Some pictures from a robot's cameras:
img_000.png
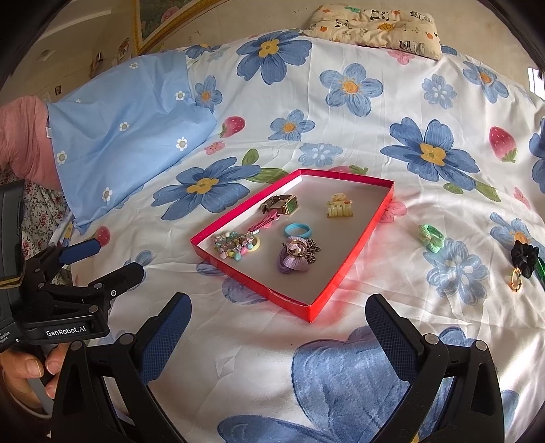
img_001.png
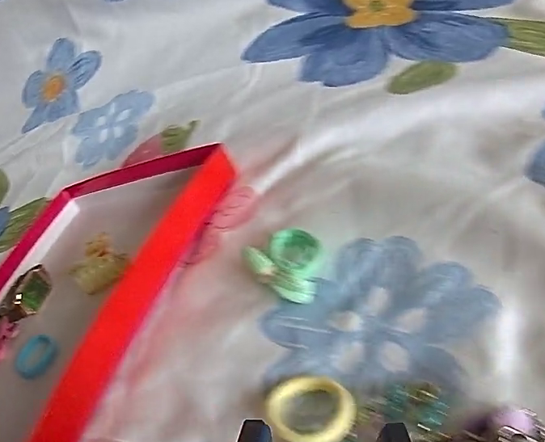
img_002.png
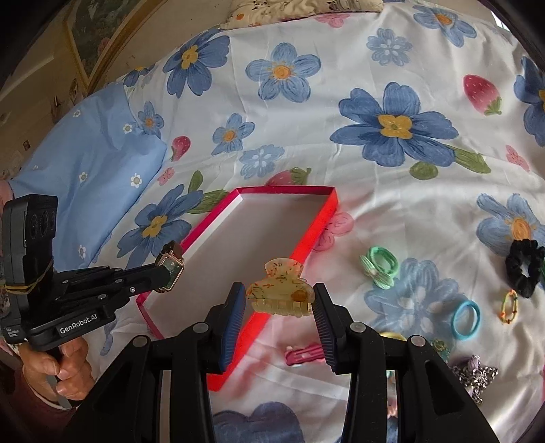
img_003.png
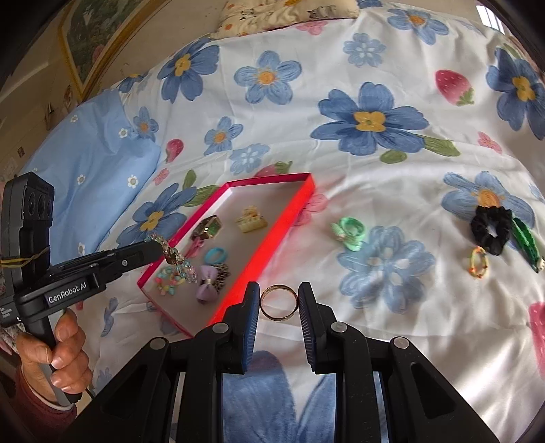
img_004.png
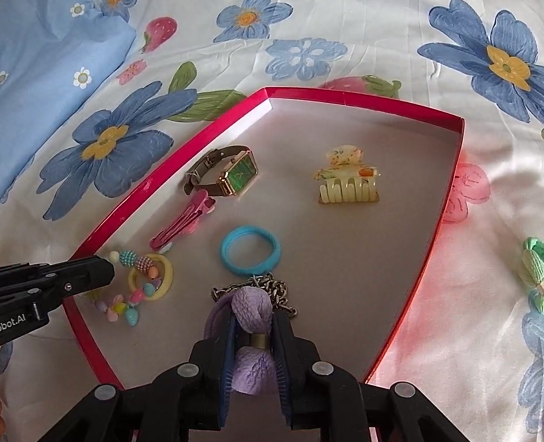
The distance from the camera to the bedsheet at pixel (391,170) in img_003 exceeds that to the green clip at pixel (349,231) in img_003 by 5.2 cm.
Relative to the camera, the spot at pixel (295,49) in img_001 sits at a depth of 47.8 cm.
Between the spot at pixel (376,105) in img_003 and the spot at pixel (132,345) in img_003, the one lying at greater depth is the spot at pixel (376,105) in img_003.
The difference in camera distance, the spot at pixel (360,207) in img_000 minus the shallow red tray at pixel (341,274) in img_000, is 12.1 cm.
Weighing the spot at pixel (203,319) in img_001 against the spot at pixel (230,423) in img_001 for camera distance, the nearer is the spot at pixel (230,423) in img_001.
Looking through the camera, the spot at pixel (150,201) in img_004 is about 22.1 cm away.
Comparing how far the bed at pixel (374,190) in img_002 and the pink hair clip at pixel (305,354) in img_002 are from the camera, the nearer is the pink hair clip.
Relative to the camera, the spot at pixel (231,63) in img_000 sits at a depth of 56.2 cm.
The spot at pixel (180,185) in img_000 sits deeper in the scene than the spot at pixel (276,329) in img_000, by 33.9 cm.
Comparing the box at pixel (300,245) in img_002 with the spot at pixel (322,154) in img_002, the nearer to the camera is the box at pixel (300,245) in img_002.
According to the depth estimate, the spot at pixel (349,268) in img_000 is 22.1 cm from the camera.
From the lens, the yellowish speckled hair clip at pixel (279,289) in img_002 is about 13.0 cm away.
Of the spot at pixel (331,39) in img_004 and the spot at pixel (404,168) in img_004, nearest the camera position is the spot at pixel (404,168) in img_004.
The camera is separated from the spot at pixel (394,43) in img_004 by 30.0 cm.
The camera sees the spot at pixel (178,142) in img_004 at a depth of 28.8 cm.
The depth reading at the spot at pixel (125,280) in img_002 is 13.8 cm.
